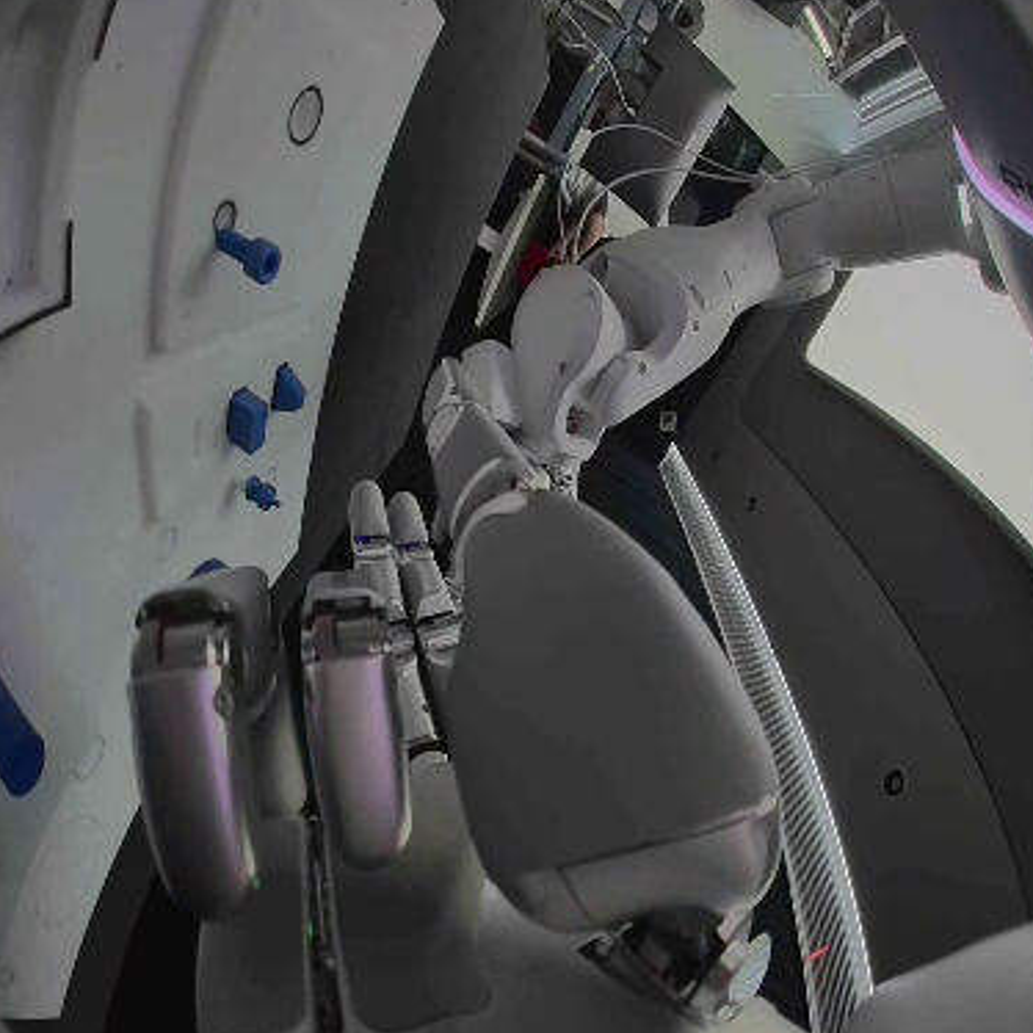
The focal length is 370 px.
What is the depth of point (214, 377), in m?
0.129
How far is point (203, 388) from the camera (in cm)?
12.4
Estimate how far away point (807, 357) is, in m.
1.574
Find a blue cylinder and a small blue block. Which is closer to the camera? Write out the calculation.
Blue cylinder: pixel (261, 261), depth ≈ 10.1 cm
Small blue block: pixel (247, 412), depth ≈ 15.2 cm
Depths: 10.1 < 15.2
Answer: blue cylinder
